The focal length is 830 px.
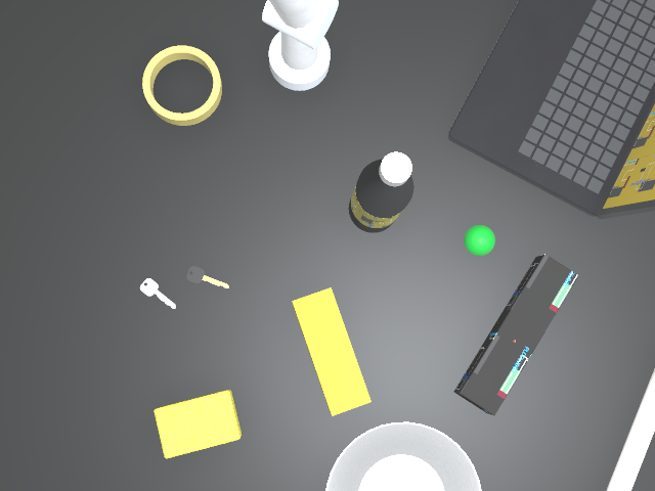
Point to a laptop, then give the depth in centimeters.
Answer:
(570,103), 102.6 centimeters

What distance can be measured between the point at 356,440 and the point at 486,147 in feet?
1.264

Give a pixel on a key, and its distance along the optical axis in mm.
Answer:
[201, 276], 990 mm

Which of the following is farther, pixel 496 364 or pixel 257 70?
pixel 257 70

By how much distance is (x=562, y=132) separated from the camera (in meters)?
1.022

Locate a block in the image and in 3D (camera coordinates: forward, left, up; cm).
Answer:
(331,352), at (92.8, -0.4, -12.0)

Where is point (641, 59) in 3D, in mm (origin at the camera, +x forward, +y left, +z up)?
(1037, -393, 233)

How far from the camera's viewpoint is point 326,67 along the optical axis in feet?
3.281

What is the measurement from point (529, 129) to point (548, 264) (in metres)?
0.172

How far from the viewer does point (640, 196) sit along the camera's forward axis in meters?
0.928

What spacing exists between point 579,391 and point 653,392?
0.083 meters

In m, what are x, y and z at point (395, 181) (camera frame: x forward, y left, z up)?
(0.782, -0.064, 0.060)

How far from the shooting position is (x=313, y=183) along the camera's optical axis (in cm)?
101.3

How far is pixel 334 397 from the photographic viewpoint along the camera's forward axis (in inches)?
36.30

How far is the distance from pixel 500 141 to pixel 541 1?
0.190 meters

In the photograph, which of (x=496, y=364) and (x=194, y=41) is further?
(x=194, y=41)

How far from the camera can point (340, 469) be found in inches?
37.49

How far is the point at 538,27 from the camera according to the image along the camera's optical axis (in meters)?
1.038

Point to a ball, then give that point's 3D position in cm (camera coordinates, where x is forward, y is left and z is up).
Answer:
[479, 239], at (97.6, -17.9, 0.7)

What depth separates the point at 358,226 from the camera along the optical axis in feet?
3.281
